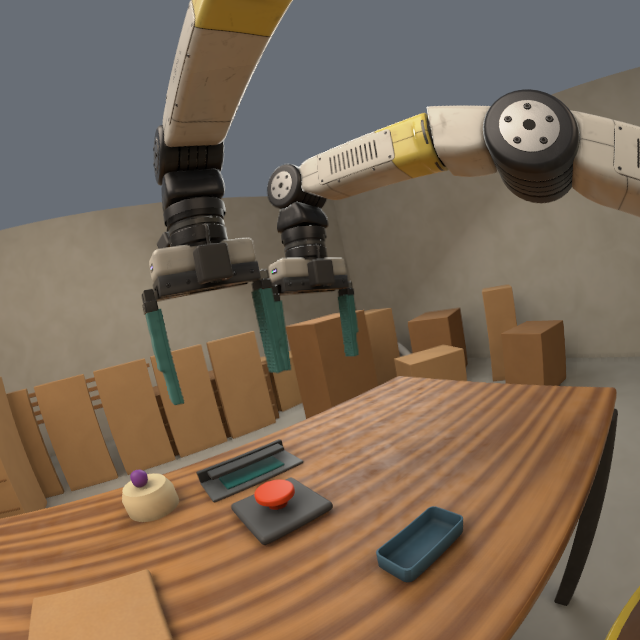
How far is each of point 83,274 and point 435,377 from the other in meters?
3.985

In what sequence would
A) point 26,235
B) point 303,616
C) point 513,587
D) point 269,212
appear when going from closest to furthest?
point 513,587 < point 303,616 < point 26,235 < point 269,212

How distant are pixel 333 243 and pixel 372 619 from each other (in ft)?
17.568

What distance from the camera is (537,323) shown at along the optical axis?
2496mm

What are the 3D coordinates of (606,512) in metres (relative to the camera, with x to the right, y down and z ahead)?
(1.270, 0.853, 0.878)

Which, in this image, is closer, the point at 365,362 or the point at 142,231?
the point at 365,362

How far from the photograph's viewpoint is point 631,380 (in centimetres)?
184.0

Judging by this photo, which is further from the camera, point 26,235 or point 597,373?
point 26,235

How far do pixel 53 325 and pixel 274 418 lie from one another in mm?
2815

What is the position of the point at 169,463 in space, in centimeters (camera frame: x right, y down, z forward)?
(-132.9, 126.7, 250.7)

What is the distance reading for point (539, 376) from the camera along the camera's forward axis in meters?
2.205

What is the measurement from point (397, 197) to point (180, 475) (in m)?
4.440

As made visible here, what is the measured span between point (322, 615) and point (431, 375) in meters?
2.585

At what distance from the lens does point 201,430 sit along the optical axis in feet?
8.988

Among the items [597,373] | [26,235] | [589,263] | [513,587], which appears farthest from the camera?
[26,235]

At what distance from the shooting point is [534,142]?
23.2 centimetres

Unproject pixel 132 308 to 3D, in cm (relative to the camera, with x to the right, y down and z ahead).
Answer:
(-227.5, -14.0, 354.6)

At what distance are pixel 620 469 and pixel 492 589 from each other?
1669 millimetres

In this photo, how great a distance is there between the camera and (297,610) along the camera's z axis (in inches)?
11.14

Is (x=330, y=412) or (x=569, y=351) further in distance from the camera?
(x=569, y=351)

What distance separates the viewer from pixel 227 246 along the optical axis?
309 mm

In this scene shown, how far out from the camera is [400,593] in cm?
28.3

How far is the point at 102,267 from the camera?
333.7 cm
